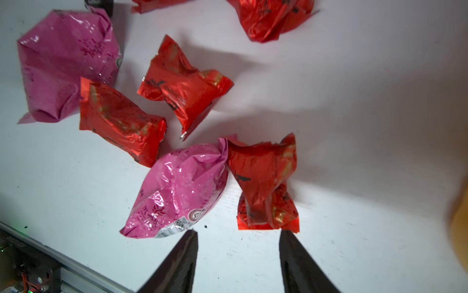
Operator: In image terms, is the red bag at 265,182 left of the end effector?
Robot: No
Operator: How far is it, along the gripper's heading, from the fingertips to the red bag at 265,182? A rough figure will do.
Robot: 1 inch
